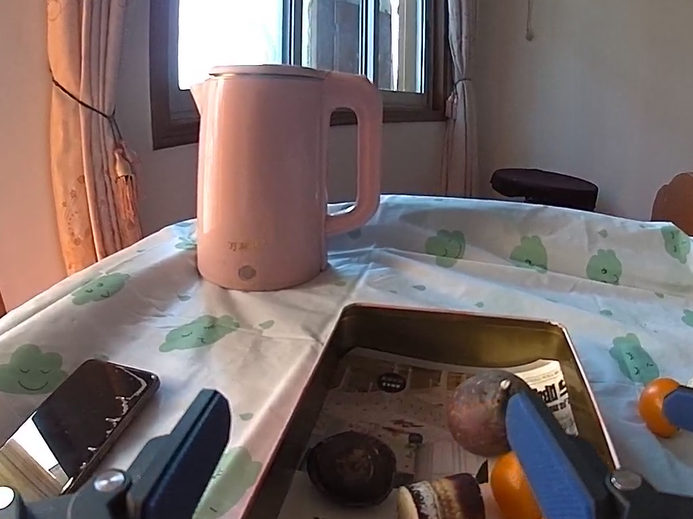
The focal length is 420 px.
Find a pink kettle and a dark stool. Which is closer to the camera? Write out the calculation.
Pink kettle: at (266, 221), depth ≈ 37.9 cm
Dark stool: at (543, 187), depth ≈ 192.0 cm
Comparison: 37.9 < 192.0
Closer: pink kettle
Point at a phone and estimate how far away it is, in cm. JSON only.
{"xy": [56, 450], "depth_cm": 18.0}
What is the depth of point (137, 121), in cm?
86.6
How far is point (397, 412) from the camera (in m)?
0.245
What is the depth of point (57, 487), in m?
0.155
